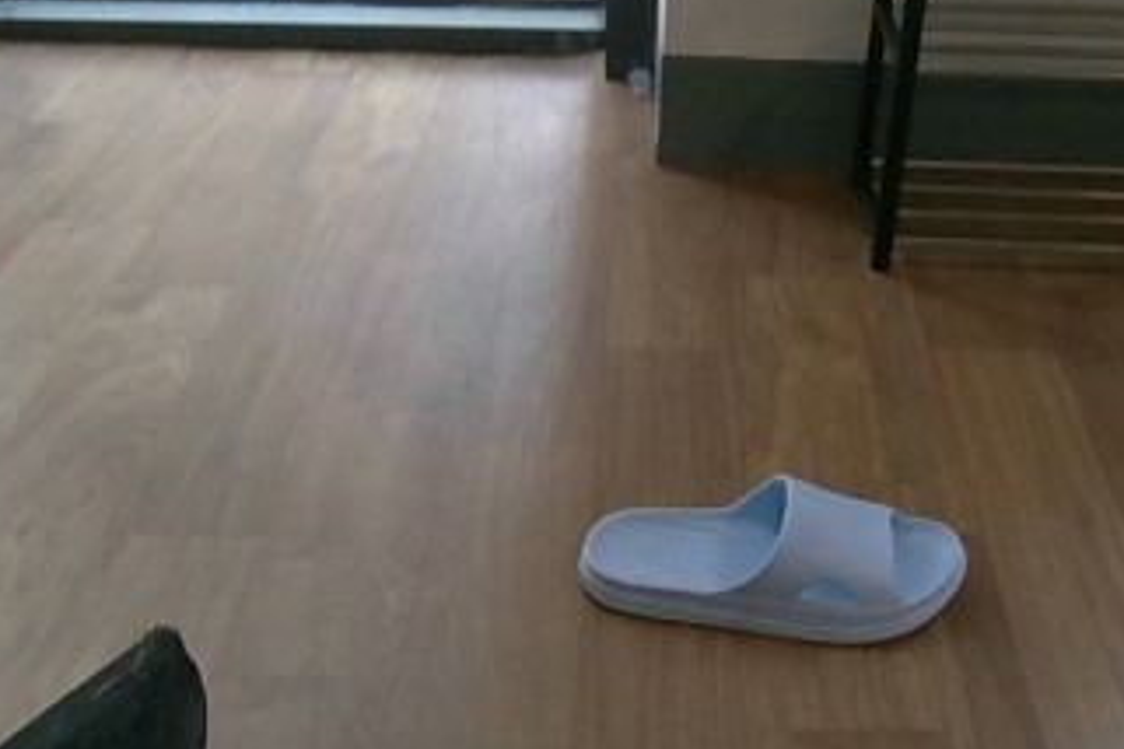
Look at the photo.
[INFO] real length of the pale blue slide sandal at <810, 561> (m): 0.23
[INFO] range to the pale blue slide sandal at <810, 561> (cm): 82
